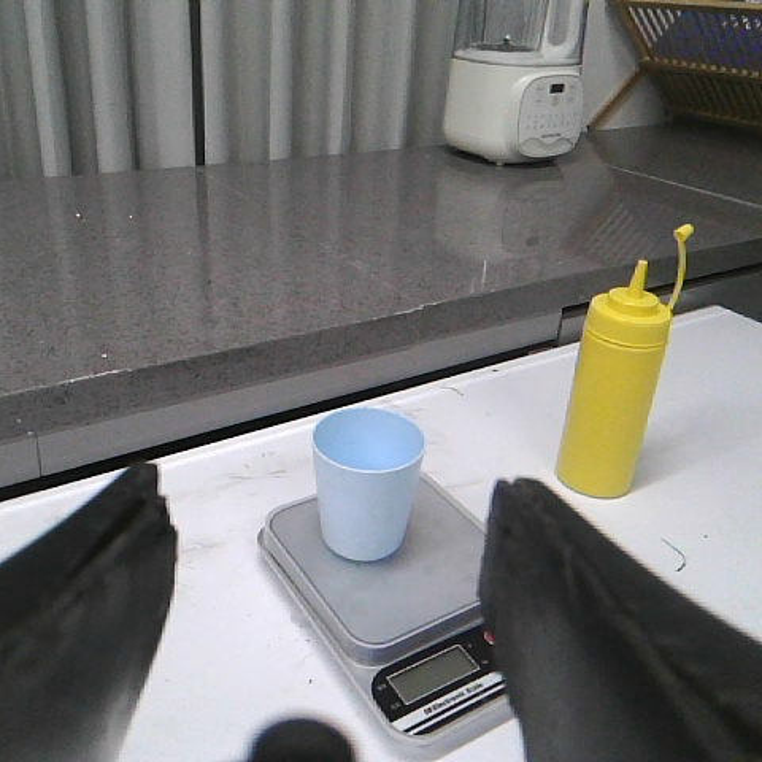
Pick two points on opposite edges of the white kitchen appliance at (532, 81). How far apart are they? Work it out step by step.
True size ≈ 22.0 cm
Edge pixels: (450, 78), (581, 84)
Size in the image = √((581 - 450)² + (84 - 78)²) = 131 px
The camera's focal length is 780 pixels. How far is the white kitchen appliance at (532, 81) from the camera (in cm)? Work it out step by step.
Depth = focal length × true size / size in the image = 780 × 22.0 / 131 = 131.0 cm
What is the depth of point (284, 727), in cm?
44.1
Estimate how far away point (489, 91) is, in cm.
129.1
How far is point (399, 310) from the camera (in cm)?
77.0
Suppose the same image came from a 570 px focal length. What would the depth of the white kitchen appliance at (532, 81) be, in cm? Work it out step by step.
Depth = focal length × true size / size in the image = 570 × 22.0 / 131 = 95.7 cm
